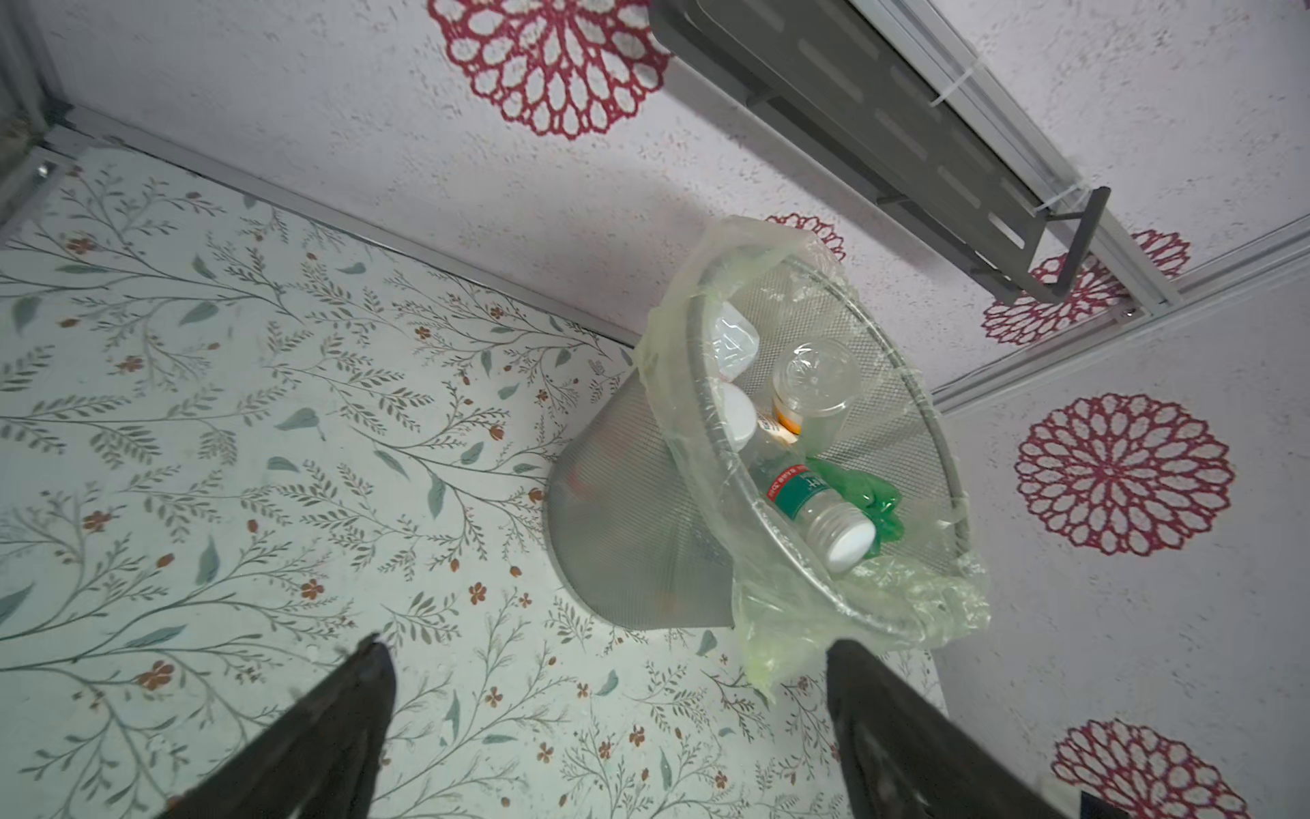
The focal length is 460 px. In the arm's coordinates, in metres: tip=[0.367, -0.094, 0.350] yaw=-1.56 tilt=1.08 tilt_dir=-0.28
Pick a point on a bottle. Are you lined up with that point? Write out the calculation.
Bottle: at (834, 527)
Spot straight below the gripper: (395, 694)
Offset right in the image ≈ 0.192 m
Offset up in the image ≈ 0.076 m
Image right, in the arm's axes = (cos(yaw), sin(yaw)) = (cos(-1.56), sin(-1.56)) = (0.011, -1.000)
Image up, in the arm's axes = (-sin(yaw), cos(yaw)) = (1.000, 0.011)
Move = offset right · image right + offset up · image up = 0.192 · (0.011, -1.000) + 0.076 · (1.000, 0.011) = (0.078, -0.191) m
Goal = tip + move = (0.367, -0.094) + (0.078, -0.191) = (0.445, -0.285) m
Length of the move = √(0.078² + (-0.191)²) = 0.206 m
Lined up (within 0.02 m)? 0.206 ≥ 0.02, so no
